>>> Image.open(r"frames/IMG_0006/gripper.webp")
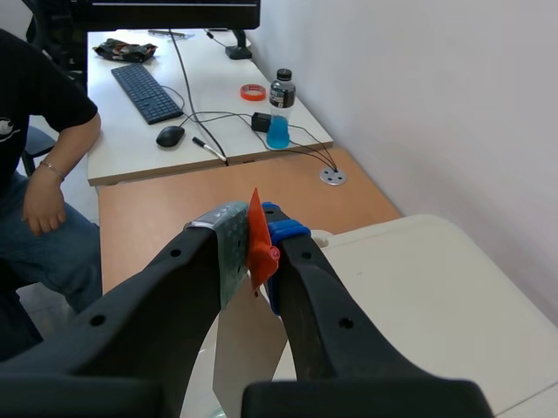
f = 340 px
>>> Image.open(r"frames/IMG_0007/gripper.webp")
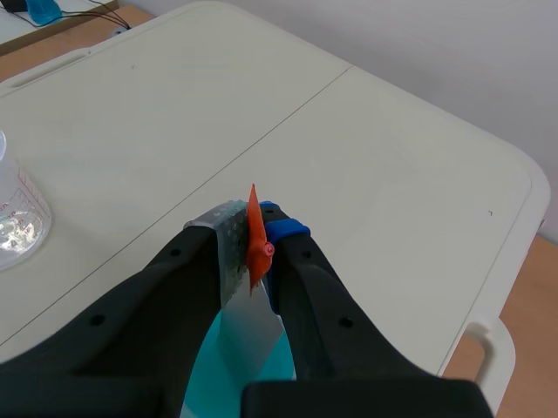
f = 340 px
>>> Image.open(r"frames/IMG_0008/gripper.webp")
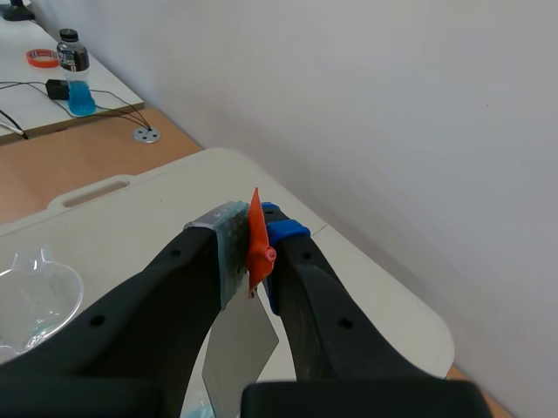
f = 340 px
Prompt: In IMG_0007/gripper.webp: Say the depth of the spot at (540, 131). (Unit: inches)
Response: About 18.9 inches

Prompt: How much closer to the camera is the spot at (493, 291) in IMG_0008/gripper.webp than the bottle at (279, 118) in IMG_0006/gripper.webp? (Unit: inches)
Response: 14.5 inches

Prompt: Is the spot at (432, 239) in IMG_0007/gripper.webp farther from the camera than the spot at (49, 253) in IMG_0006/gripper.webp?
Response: No

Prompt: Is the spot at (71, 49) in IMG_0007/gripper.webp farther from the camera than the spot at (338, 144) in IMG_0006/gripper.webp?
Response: No

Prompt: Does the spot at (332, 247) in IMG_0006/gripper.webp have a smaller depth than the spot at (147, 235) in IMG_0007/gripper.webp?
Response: No

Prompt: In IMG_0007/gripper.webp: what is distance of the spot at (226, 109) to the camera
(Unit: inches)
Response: About 15.4 inches

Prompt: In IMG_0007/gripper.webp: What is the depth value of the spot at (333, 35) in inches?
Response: About 23.3 inches

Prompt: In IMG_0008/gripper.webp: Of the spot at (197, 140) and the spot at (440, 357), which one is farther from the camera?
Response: The spot at (197, 140)

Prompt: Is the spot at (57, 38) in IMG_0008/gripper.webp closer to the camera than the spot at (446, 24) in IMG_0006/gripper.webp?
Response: No

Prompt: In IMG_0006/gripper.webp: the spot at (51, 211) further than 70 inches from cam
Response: No

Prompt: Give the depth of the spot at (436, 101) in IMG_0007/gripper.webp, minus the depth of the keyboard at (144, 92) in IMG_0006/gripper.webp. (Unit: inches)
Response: -22.7 inches

